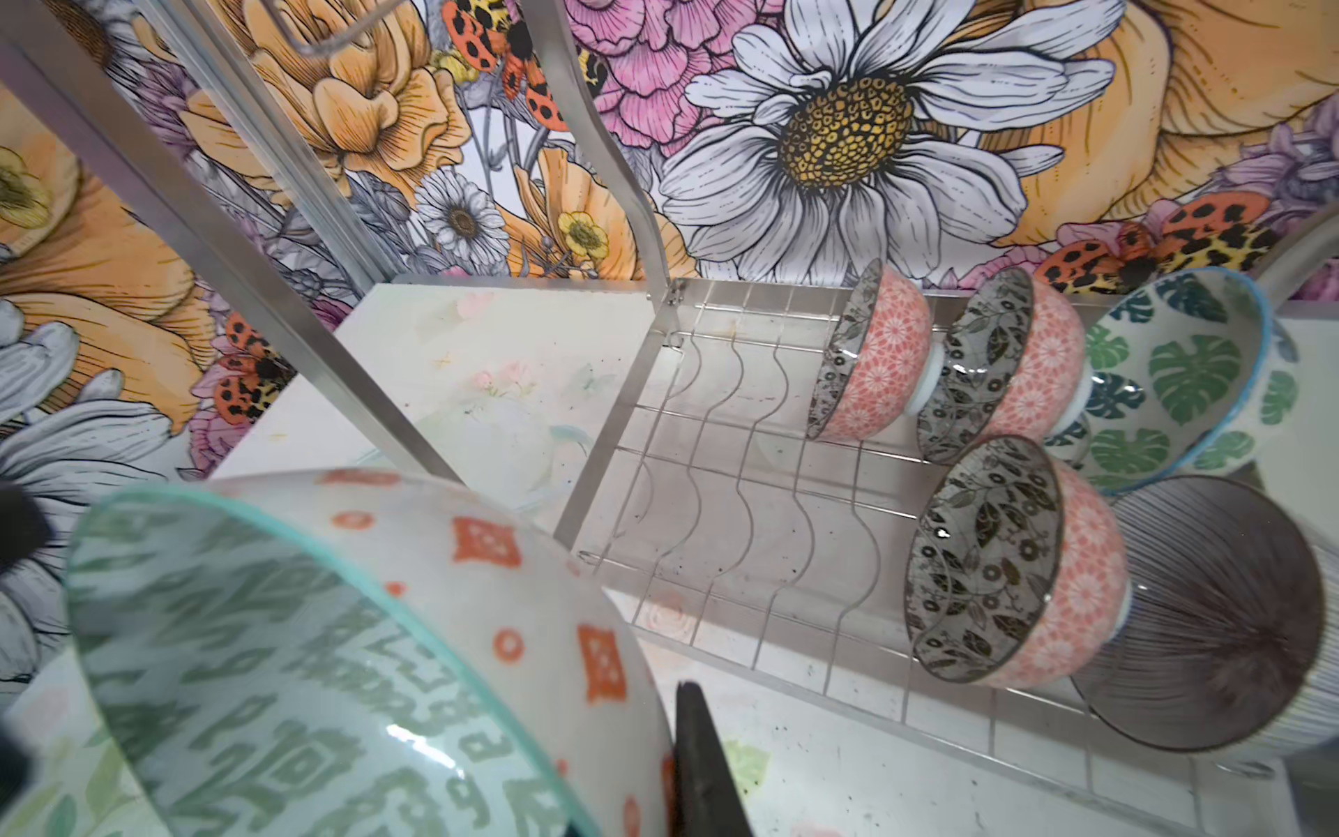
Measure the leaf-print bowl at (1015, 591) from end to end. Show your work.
Physical size: about 10.7 cm
Opposite edges: (1016, 436), (1016, 687)
Size in pixels = 687 - 436 = 251 px
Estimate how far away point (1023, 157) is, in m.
0.367
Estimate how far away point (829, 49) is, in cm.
35.2
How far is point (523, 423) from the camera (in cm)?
46.4
